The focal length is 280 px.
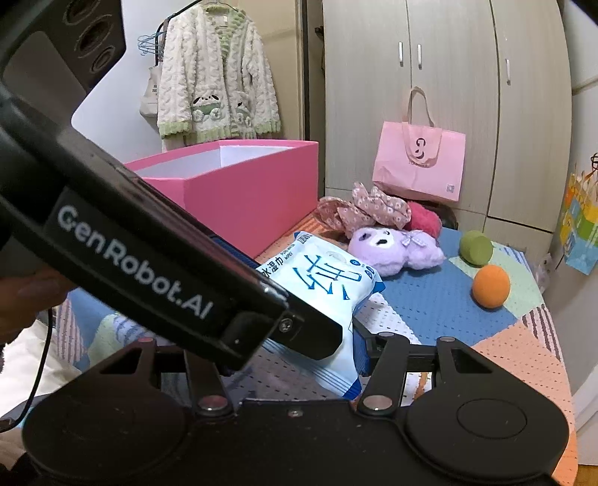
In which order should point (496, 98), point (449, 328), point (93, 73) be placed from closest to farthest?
point (93, 73) → point (449, 328) → point (496, 98)

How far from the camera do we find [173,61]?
77.3 centimetres

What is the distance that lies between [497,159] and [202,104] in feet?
3.765

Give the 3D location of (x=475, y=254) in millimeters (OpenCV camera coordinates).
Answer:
(216, -7, 283)

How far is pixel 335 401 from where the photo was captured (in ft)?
0.195

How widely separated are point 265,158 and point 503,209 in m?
1.040

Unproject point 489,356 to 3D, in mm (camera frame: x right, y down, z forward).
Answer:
(151, 75, 169)

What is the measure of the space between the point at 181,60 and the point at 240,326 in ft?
3.704

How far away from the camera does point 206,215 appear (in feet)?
0.727

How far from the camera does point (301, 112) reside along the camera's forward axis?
1.192 metres

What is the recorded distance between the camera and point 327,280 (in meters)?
0.162

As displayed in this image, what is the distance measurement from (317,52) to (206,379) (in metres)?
1.527

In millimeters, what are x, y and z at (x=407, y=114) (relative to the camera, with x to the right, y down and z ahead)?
(425, -545, 888)

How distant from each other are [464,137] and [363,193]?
0.781m

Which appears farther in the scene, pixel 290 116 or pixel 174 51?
pixel 290 116

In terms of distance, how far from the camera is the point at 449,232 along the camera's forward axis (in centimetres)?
38.1

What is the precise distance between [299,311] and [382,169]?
940 mm

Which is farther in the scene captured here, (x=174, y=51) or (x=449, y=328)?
(x=174, y=51)

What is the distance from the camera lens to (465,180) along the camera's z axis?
2.952 feet

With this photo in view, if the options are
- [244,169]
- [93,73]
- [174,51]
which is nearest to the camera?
[93,73]

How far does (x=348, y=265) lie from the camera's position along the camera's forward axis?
181 mm

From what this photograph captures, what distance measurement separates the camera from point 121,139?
1215 mm

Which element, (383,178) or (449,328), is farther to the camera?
(383,178)
